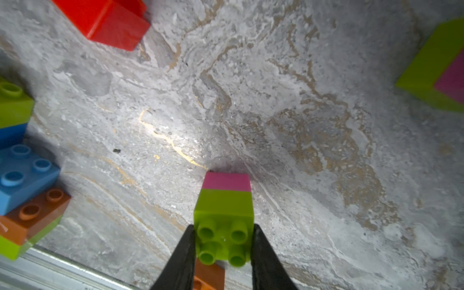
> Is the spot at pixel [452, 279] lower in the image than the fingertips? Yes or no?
Yes
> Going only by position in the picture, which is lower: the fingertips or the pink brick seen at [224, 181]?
The fingertips
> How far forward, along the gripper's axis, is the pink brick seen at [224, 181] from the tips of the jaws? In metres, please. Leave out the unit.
0.022
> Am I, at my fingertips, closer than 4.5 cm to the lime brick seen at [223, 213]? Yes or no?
Yes
